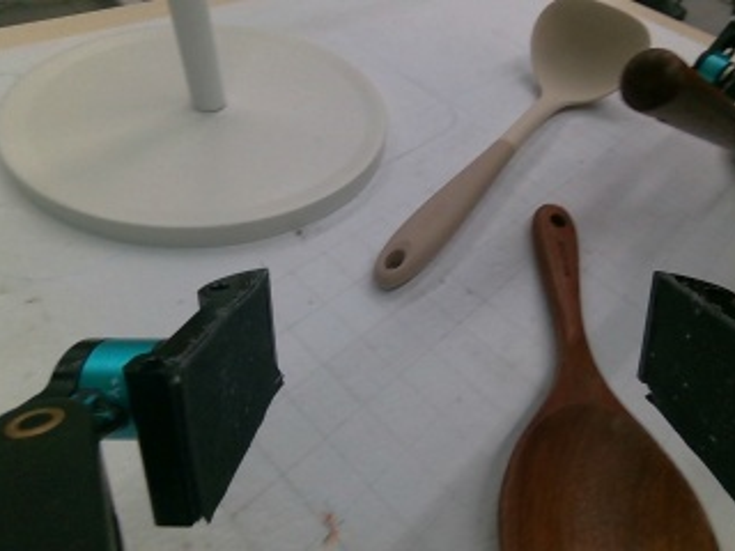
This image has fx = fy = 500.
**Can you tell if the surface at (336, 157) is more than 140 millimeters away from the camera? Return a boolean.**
True

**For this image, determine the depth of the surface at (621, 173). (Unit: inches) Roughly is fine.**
Approximately 12 inches

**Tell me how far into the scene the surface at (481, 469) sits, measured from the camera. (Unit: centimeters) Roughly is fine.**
Approximately 18 centimeters

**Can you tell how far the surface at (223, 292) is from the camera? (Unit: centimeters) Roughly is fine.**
Approximately 9 centimeters

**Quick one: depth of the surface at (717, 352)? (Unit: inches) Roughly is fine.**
Approximately 3 inches

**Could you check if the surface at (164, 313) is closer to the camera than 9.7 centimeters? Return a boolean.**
False

